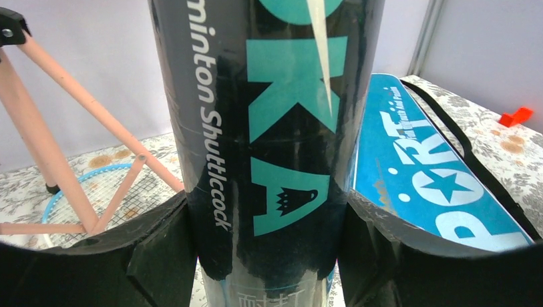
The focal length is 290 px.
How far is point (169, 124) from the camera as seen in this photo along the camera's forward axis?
0.626m

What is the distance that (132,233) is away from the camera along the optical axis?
0.082 meters

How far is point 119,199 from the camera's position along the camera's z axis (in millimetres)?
349

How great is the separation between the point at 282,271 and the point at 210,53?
7.6 centimetres

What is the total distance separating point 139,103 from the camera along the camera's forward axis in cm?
57.4

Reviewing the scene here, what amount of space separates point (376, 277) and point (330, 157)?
38mm

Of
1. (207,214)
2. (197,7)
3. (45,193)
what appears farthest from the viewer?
(45,193)

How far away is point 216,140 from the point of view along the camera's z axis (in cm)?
7.7

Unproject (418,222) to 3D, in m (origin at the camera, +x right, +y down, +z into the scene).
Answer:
(0.215, 0.101, 0.414)

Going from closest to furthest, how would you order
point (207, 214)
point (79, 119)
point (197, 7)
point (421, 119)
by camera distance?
point (197, 7) < point (207, 214) < point (79, 119) < point (421, 119)

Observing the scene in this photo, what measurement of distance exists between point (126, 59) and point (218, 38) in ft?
1.779

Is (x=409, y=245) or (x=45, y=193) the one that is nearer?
(x=409, y=245)

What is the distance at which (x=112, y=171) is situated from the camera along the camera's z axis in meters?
0.520

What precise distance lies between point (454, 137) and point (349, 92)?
0.629 metres

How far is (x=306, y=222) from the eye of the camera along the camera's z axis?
9.2 centimetres

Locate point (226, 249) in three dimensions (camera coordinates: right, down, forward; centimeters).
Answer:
(-1.5, 3.3, 9.9)

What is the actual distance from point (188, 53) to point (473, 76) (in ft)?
2.892

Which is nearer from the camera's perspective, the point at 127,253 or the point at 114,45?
the point at 127,253

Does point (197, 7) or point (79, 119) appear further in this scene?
point (79, 119)

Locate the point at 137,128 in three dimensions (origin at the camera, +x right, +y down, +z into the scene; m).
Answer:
(-0.279, -0.052, 0.600)

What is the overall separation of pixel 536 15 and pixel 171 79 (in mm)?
826

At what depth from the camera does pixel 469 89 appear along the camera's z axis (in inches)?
29.63

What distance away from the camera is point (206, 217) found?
9.5cm
